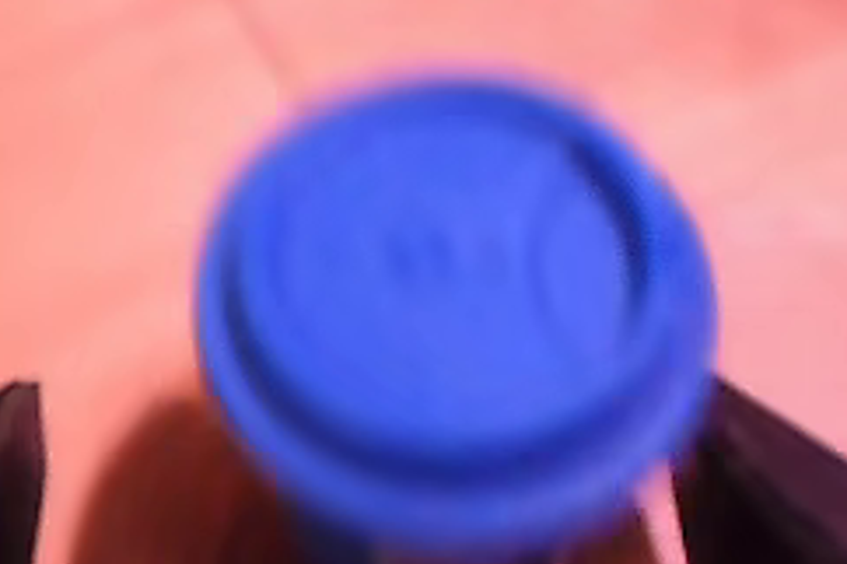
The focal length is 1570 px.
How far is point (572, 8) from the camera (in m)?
0.178
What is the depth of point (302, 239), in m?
0.110
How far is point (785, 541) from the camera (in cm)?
10.0
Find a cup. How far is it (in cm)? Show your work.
Pixel: (460, 320)
Endpoints: (281, 133), (615, 525)
Size in the image = sqrt((615 - 281)**2 + (525 - 133)**2) = 515 px
Actual size ~ 3.5 cm
Depth = focal length * actual size / size in the image = 1570 * 3.5 / 515 = 10.7 cm
